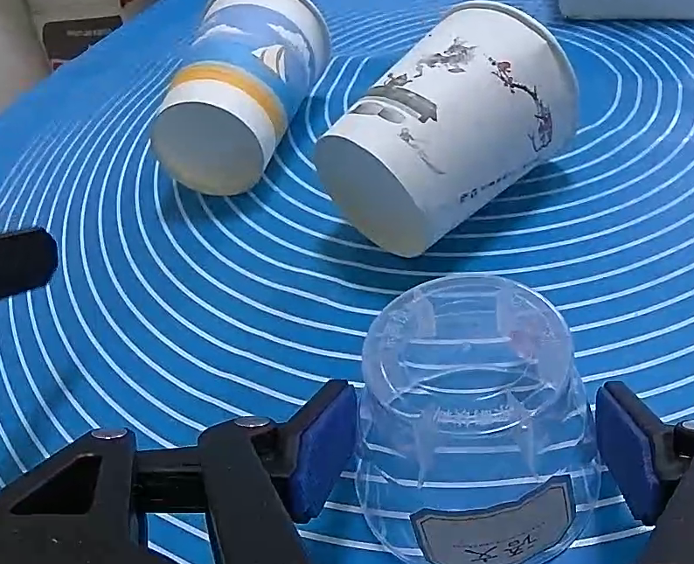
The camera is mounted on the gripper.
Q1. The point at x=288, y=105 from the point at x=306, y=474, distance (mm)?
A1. It's about 201 mm.

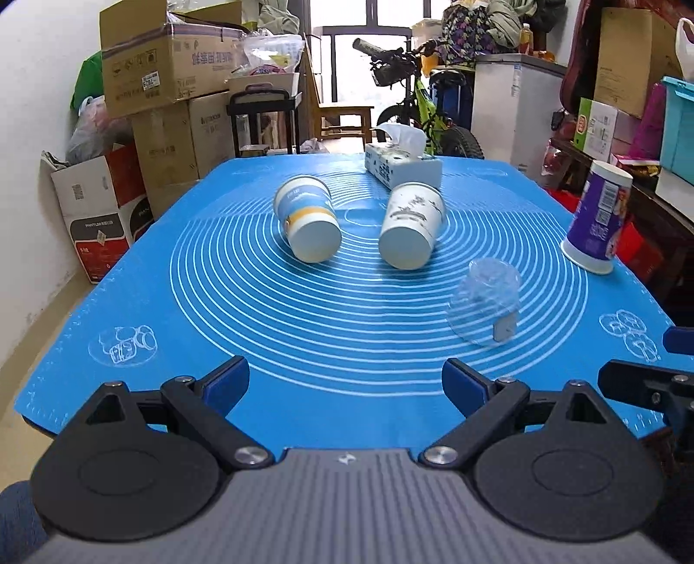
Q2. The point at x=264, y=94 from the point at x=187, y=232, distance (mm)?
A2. It's about 607 mm.

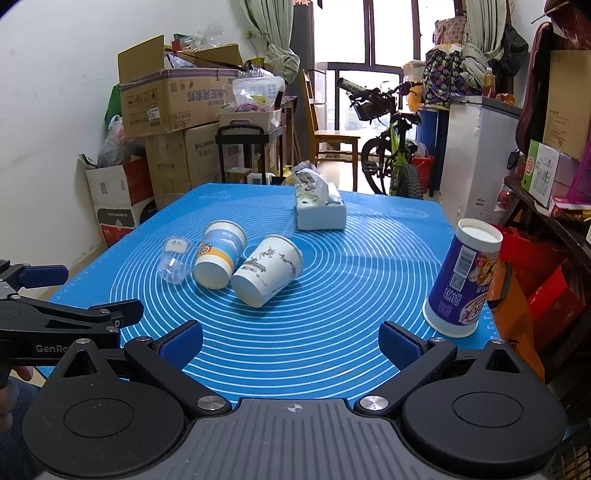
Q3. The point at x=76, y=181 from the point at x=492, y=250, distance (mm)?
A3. It's about 1535 mm.

